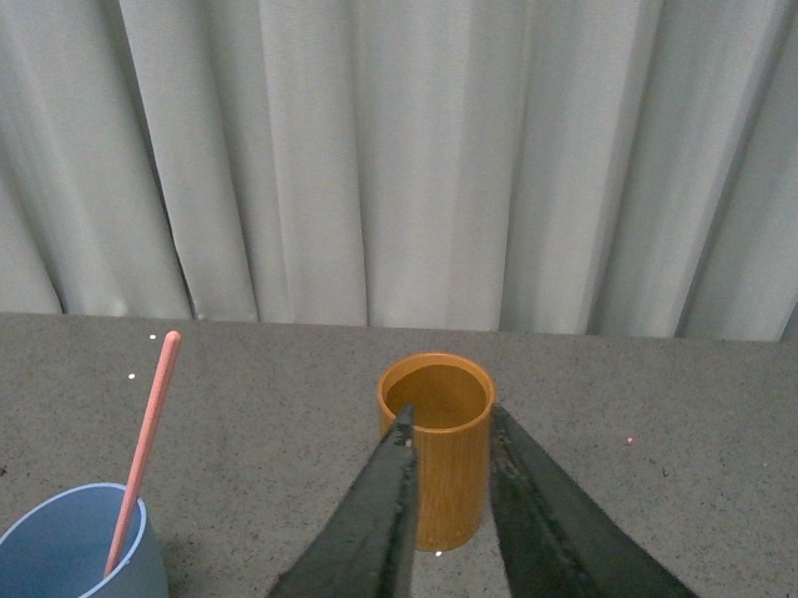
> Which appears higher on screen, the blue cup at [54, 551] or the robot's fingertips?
The robot's fingertips
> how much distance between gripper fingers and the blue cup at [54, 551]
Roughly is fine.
Roughly 0.32 m
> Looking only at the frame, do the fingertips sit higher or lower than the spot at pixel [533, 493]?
Higher
